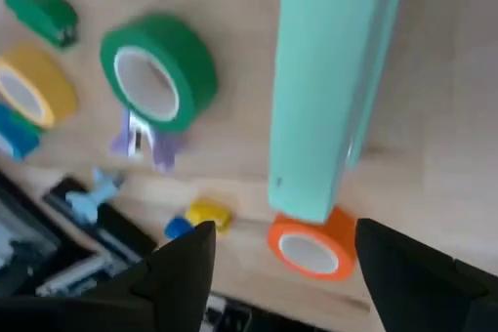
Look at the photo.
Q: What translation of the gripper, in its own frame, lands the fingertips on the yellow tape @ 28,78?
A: left by 17.8 centimeters; up by 4.3 centimeters; forward by 14.6 centimeters
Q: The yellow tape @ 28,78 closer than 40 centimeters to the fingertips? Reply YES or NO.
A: YES
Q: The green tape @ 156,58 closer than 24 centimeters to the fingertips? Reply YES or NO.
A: YES
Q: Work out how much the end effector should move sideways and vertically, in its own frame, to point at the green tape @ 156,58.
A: left by 6.0 centimeters; up by 5.6 centimeters
